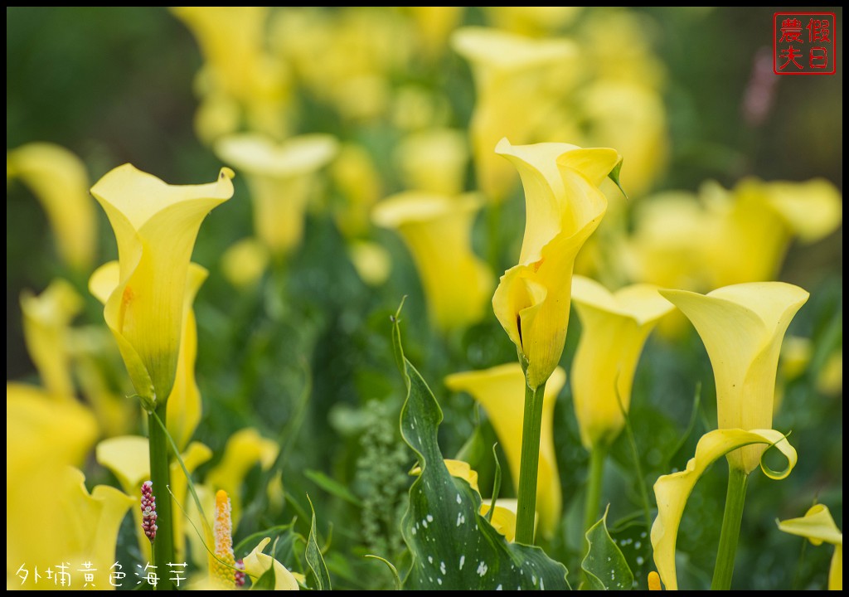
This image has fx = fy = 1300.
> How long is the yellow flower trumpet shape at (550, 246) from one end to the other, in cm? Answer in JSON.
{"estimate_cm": 10.3}
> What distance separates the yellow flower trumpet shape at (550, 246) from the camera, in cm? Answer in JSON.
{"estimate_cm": 53.5}
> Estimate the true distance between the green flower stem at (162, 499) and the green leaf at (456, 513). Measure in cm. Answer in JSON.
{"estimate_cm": 13.1}
